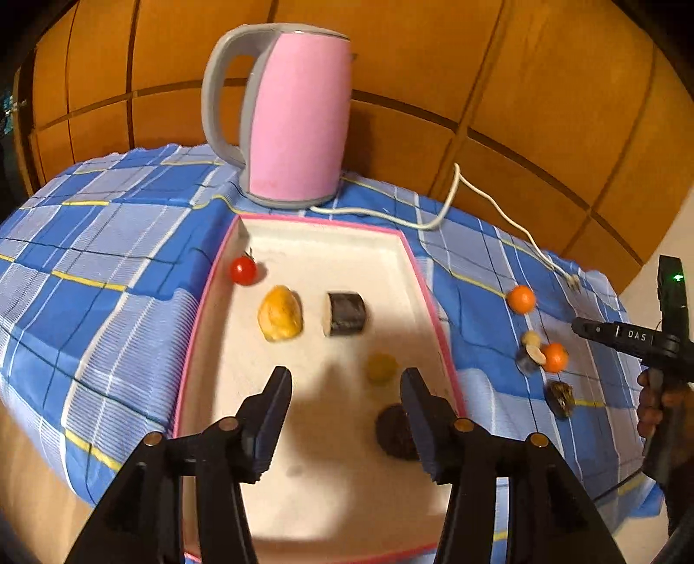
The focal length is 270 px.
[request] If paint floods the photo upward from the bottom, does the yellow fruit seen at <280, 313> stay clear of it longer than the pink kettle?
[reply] no
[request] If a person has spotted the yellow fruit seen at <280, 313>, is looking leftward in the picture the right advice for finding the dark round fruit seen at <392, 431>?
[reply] no
